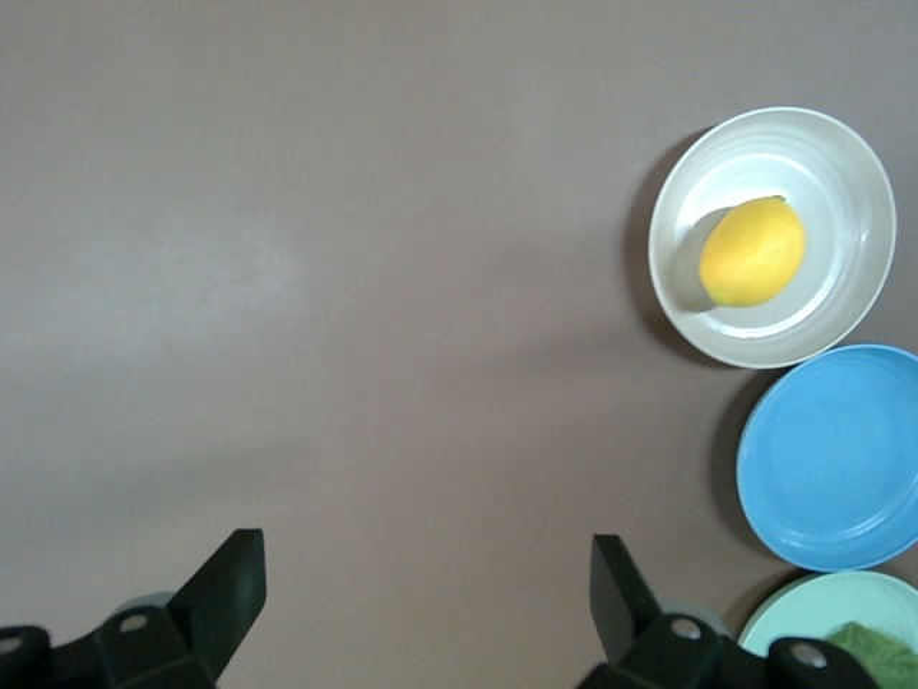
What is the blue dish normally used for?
Serving or holding food
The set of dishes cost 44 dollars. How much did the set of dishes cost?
The set of dishes cost 44 dollars.
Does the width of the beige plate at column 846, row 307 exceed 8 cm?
yes
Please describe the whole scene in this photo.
A black two-fingered gripper is open above a plain greyish surface. Along the right side are three round dishes: a whitish one holding a yellow lemon, an empty blue one, and a pale green one with a crinkled green item on it. The rest of the surface is bare.
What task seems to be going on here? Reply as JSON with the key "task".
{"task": "moving or sorting items among dishes"}
